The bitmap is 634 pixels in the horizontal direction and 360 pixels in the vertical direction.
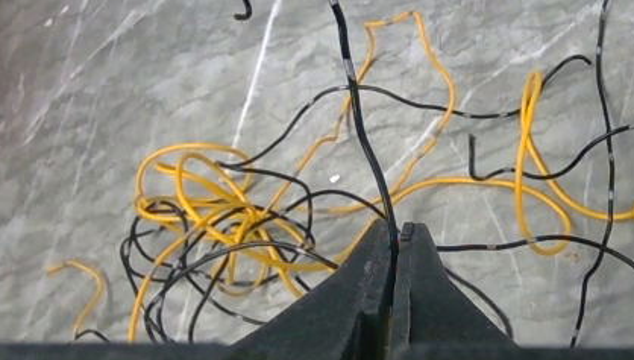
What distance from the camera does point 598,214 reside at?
0.209 metres

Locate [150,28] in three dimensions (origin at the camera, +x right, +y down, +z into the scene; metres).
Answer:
(-0.075, -0.070, 0.314)

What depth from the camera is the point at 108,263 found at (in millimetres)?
295

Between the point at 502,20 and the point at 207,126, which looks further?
the point at 207,126

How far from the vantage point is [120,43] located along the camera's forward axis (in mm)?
320

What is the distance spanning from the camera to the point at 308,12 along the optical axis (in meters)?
0.279

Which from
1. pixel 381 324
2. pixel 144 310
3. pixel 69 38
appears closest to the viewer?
pixel 381 324

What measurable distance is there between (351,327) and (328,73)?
0.192 metres

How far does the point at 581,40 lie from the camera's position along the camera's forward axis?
0.738 ft

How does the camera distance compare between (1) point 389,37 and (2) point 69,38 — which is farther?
(2) point 69,38

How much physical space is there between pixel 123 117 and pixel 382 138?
0.125 meters

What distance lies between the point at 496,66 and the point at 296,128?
84mm

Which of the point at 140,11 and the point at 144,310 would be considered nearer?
the point at 144,310

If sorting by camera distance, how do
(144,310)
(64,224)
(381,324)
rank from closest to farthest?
(381,324) < (144,310) < (64,224)

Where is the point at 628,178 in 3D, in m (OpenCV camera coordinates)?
(0.105, 0.000, 0.208)

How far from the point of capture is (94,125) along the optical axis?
1.036 ft

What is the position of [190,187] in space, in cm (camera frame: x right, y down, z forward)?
(-5.1, 0.3, 28.5)

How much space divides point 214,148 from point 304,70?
5.0 centimetres

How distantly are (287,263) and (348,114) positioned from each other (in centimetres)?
6.2

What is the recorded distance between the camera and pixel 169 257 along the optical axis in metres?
0.282

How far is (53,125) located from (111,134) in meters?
0.034

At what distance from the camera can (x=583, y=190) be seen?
214 millimetres

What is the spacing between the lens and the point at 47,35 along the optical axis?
0.342 meters
